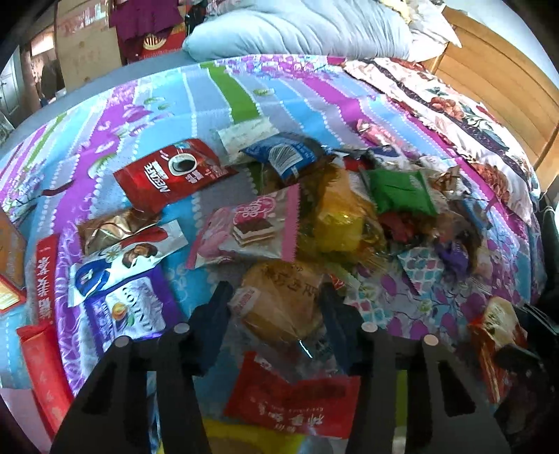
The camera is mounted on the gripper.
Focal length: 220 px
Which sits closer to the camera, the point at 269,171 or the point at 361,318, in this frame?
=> point at 361,318
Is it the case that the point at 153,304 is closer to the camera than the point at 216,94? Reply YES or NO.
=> YES
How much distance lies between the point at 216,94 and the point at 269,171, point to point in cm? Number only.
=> 28
